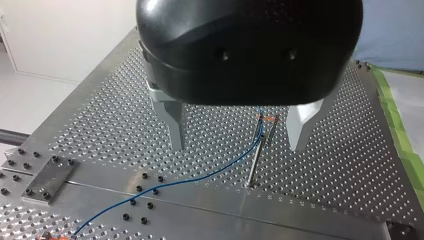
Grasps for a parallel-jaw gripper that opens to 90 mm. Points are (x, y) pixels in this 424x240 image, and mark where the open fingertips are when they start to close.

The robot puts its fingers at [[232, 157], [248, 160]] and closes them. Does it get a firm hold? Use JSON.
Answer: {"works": false, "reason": "misses"}

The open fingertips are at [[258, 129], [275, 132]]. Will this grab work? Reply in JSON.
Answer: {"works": false, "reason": "misses"}

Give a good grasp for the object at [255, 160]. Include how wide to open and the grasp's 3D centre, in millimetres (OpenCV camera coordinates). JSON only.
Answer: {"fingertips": [[249, 146], [266, 149]], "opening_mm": 32, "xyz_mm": [77, 33, 553]}

